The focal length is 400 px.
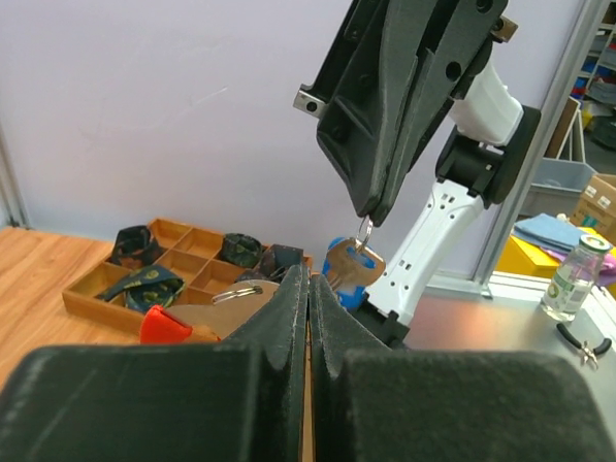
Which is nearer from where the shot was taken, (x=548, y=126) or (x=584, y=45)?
(x=584, y=45)

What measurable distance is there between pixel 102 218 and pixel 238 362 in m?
0.96

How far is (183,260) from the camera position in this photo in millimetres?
760

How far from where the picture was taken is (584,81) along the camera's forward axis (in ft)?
17.34

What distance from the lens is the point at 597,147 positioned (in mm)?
4447

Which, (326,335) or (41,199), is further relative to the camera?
(41,199)

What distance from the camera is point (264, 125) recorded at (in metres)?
0.74

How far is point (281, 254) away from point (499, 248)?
1.457 feet

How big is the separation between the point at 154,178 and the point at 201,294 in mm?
291

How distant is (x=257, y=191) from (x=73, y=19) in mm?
430

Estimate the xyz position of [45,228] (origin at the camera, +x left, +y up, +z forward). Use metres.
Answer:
(0.596, 0.006, 0.910)

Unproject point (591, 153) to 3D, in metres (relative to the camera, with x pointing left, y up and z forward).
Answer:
(-3.035, 0.833, 4.242)

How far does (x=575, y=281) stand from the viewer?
2.407ft

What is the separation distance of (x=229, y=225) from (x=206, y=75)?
30.4 cm

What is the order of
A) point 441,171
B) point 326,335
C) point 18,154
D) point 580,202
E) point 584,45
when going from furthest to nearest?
point 580,202 → point 18,154 → point 584,45 → point 441,171 → point 326,335

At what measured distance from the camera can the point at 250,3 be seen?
641 mm

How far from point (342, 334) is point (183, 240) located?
2.513 ft

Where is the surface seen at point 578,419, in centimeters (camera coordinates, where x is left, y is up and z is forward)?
(-2.1, -1.5, 3.1)

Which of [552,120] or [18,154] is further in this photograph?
[18,154]

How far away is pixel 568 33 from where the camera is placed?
0.62m

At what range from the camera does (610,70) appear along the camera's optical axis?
492.1 cm

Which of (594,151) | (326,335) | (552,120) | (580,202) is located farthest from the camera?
(594,151)

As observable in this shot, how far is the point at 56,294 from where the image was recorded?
0.69 meters
